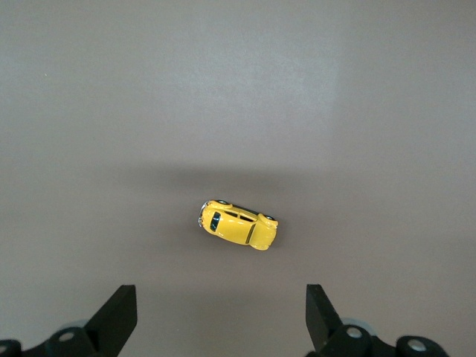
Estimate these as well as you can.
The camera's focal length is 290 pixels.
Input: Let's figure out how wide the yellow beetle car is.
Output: 47 millimetres
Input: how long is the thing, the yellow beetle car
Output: 106 millimetres
